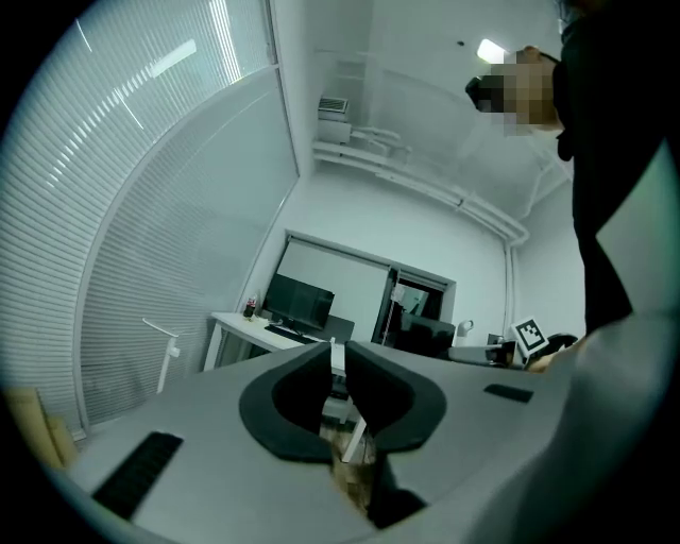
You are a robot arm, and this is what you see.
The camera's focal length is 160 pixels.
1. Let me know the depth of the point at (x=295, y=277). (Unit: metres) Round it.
~1.79 m.
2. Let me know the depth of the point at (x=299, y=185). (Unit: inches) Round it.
~70 in.
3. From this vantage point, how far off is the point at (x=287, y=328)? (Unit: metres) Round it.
~1.40 m.
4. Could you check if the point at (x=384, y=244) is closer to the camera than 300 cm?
Yes.
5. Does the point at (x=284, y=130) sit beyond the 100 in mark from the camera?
No.
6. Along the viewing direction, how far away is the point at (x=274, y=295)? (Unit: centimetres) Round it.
~143 cm.
